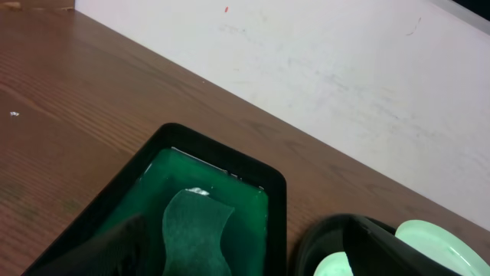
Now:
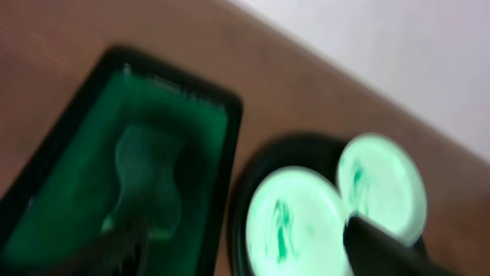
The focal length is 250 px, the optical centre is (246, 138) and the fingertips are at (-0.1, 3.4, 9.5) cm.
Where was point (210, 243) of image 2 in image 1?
out of view
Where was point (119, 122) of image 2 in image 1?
[164, 193]
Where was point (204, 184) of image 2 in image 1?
[253, 262]
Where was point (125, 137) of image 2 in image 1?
[173, 200]
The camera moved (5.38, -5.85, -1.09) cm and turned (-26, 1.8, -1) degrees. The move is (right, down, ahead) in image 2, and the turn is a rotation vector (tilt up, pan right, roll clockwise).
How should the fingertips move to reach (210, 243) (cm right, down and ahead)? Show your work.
Match in image 1: out of view, so can't triangulate
Estimated depth: about 28.0 cm
Right of the camera = (x - centre x) * depth / focal length = (210 - 246) * 28.0 / 250 = -4.0 cm
Down from the camera = (y - centre y) * depth / focal length = (243 - 138) * 28.0 / 250 = 11.8 cm
From the fingertips = (right, down, depth) - fingertips = (-4.0, 11.8, 28.0) - (-0.1, 3.4, 9.5) = (-3.9, 8.4, 18.5) cm
Would the fingertips close on that exact spot? no
